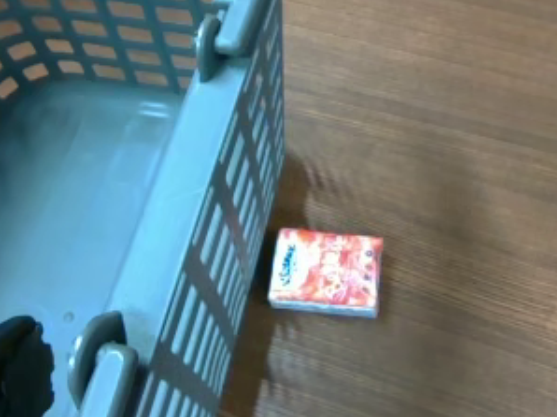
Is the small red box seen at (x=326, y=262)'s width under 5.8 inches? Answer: Yes
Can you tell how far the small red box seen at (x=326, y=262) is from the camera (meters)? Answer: Roughly 0.411 meters.
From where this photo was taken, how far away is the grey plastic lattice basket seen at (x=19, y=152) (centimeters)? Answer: Roughly 45.7 centimeters from the viewpoint.
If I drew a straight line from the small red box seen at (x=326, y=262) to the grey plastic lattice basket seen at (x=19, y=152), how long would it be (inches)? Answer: I'd say 9.8 inches.
